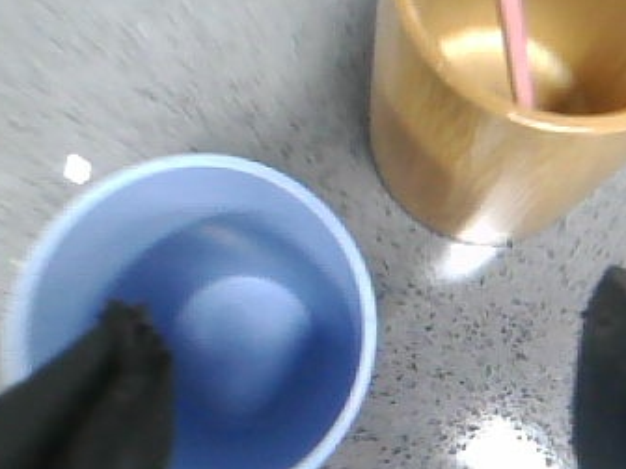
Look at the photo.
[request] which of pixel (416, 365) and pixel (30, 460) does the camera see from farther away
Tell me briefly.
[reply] Pixel (416, 365) is further.
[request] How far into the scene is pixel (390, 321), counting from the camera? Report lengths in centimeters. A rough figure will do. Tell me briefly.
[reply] It's about 30 centimetres away.
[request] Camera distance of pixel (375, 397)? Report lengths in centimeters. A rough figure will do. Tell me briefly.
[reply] Approximately 30 centimetres.
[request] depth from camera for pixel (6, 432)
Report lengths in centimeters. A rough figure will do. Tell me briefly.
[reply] Looks like 9 centimetres.
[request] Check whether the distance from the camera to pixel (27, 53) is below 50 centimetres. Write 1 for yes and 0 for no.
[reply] 1
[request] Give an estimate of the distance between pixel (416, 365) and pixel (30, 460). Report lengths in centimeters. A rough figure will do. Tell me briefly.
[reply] Roughly 23 centimetres in a straight line.
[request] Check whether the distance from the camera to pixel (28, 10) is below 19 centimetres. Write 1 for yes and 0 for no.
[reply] 0
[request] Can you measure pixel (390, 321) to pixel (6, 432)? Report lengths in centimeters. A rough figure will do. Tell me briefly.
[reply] Close to 22 centimetres.
